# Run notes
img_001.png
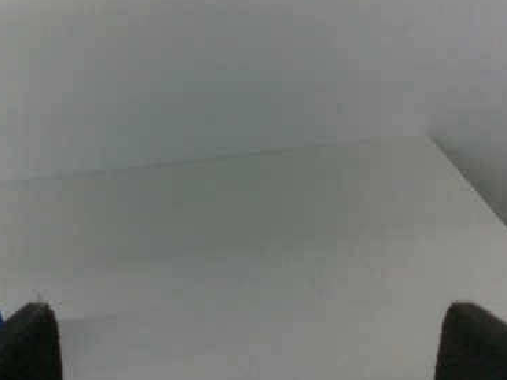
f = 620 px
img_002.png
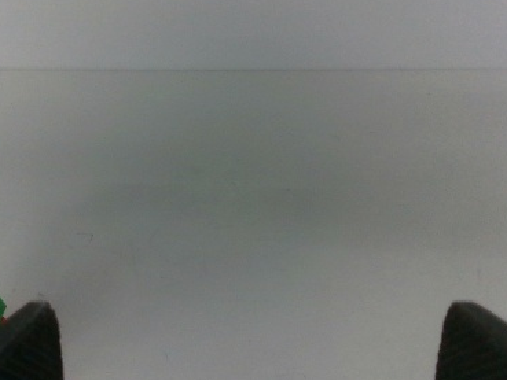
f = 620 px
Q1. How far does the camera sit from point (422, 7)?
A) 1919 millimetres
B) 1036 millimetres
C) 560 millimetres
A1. C)

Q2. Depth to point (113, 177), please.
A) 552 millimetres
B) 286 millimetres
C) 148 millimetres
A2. A)

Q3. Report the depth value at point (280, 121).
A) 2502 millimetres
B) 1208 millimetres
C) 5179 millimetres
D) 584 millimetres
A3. D)

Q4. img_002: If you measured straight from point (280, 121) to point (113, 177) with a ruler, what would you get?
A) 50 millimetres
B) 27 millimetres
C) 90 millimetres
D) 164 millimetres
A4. D)

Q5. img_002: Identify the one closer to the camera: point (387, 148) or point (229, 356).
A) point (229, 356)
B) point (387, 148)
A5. A)

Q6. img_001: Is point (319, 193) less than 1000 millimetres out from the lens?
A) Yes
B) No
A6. A)

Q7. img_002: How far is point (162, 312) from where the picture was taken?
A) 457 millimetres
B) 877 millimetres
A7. A)

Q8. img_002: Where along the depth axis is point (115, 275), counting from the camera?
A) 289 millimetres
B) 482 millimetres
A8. B)

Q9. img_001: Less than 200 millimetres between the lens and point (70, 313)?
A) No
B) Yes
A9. A)

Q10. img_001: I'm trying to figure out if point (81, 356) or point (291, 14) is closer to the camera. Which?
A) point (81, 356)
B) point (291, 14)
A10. A)

